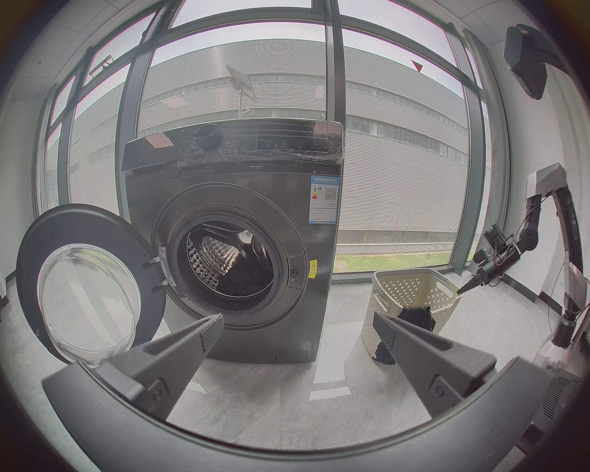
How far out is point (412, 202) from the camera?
3.340 ft

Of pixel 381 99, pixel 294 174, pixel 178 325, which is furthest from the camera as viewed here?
pixel 381 99

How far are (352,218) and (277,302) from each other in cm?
78.8

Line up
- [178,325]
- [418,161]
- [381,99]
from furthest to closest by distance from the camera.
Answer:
[418,161] > [381,99] > [178,325]

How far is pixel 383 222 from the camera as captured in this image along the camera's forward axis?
3.459 feet

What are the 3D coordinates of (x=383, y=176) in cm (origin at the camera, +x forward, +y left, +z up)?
(94.5, -59.4, 39.5)

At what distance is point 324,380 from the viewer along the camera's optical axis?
0.491 meters

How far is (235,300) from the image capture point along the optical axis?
0.512m

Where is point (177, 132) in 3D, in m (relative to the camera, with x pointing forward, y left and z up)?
(0.286, 0.280, 0.248)

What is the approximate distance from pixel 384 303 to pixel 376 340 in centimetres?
17.5

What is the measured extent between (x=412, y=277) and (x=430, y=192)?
816 millimetres

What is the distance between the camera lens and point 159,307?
357 mm

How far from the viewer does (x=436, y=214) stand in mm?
1072

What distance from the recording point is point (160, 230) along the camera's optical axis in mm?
360

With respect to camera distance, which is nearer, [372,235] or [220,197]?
[220,197]

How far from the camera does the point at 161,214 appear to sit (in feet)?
1.132

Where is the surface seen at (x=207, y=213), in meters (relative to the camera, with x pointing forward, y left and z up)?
(0.358, 0.211, 0.054)

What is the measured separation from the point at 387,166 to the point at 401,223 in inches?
17.42

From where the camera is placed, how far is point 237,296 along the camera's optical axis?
52.2 centimetres

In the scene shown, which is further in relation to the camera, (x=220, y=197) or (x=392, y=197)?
(x=392, y=197)

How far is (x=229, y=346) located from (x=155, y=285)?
343 millimetres

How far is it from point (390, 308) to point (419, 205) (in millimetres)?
979

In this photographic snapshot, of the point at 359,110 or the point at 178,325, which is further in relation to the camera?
the point at 359,110
